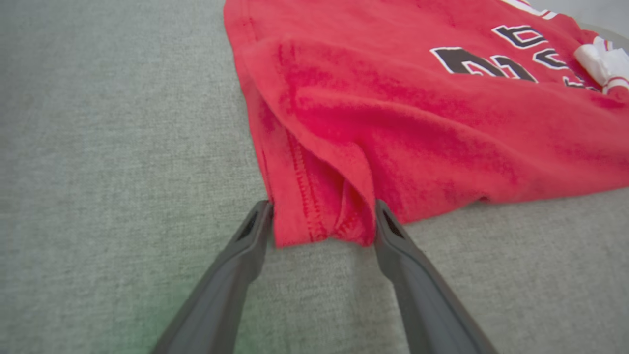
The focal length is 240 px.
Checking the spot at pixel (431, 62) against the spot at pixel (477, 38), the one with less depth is the spot at pixel (431, 62).
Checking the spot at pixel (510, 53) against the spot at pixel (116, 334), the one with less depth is the spot at pixel (116, 334).
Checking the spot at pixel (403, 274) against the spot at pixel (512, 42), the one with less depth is the spot at pixel (403, 274).
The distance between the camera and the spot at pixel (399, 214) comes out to 0.101 m.
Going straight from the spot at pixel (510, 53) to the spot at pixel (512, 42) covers 0.016 m.
